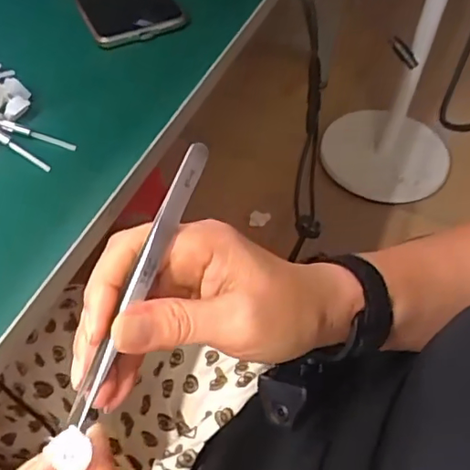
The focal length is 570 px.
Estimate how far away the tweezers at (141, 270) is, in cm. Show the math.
Edge pixels: (202, 143), (73, 426)
True size parallel to the image plane ≈ 13.6 cm
Apparent size = √((202 − 73)² + (426 − 143)²) = 311 px
Depth = focal length × true size / apparent size = 570 × 13.6 / 311 = 24.9 cm
